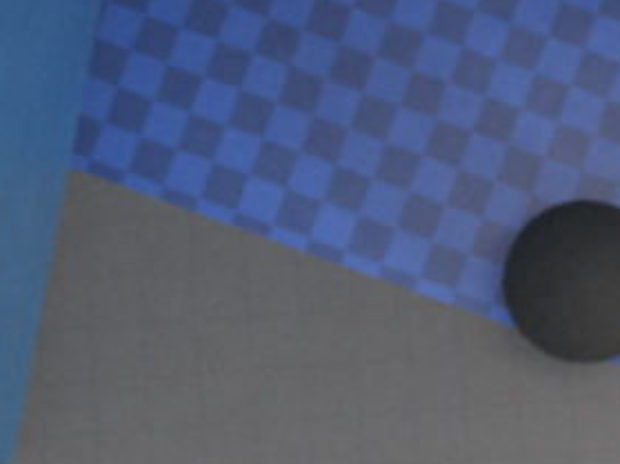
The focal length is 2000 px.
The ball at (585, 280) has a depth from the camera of 770 millimetres.
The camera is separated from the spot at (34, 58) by 762 millimetres.
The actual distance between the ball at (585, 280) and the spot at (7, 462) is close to 253 millimetres.
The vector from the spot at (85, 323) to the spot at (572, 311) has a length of 212 millimetres.
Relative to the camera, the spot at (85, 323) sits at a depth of 854 millimetres.
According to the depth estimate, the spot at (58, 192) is 844 millimetres from the camera.
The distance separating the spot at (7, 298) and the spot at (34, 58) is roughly 96 millimetres.
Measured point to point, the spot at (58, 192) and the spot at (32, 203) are 44 millimetres apart.
